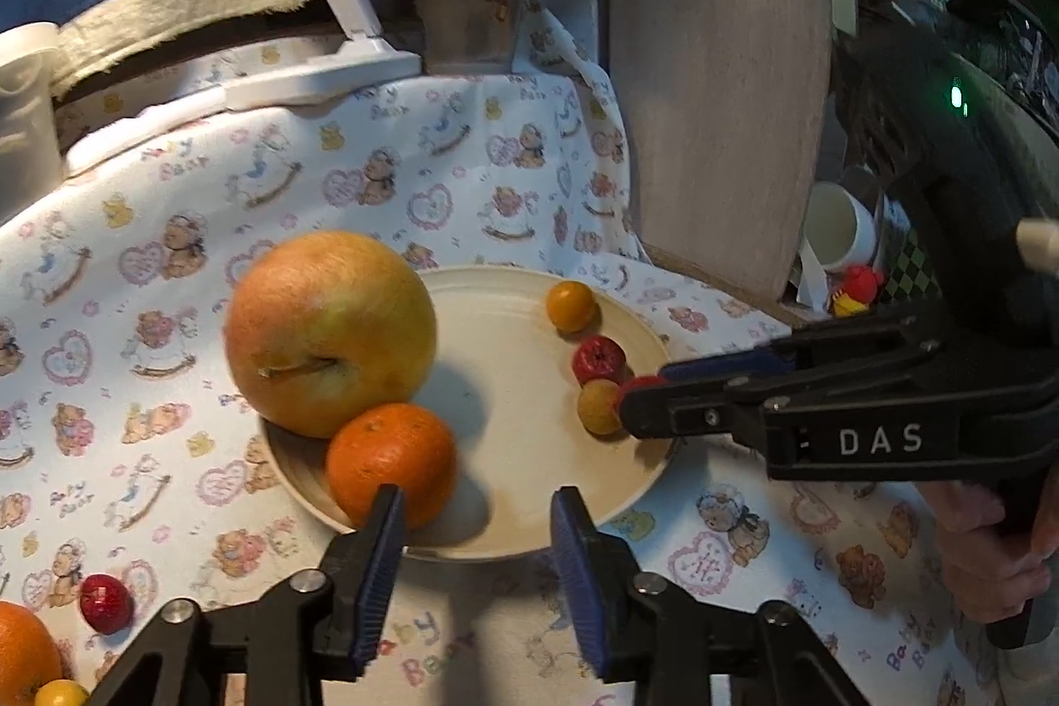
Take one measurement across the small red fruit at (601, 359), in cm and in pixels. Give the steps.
Actual size ≈ 2.7 cm
Opposite edges: (572, 362), (626, 358)
Size in pixels = √((626 - 572)² + (362 - 358)²) = 54 px
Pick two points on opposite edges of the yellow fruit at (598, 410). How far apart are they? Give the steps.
Actual size ≈ 2.5 cm
Opposite edges: (596, 379), (600, 436)
Size in pixels = √((600 - 596)² + (436 - 379)²) = 57 px
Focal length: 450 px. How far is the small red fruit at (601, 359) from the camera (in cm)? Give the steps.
Distance = focal length × actual size / size in pixels = 450 × 2.7 / 54 = 22.5 cm
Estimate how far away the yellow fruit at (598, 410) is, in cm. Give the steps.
Distance = focal length × actual size / size in pixels = 450 × 2.5 / 57 = 19.7 cm
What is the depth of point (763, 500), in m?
0.166
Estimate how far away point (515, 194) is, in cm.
32.3
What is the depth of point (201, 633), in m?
0.060
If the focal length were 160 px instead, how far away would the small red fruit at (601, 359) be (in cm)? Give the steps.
Distance = focal length × actual size / size in pixels = 160 × 2.7 / 54 = 8.0 cm
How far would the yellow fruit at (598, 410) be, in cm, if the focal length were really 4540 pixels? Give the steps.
Distance = focal length × actual size / size in pixels = 4540 × 2.5 / 57 = 199.1 cm
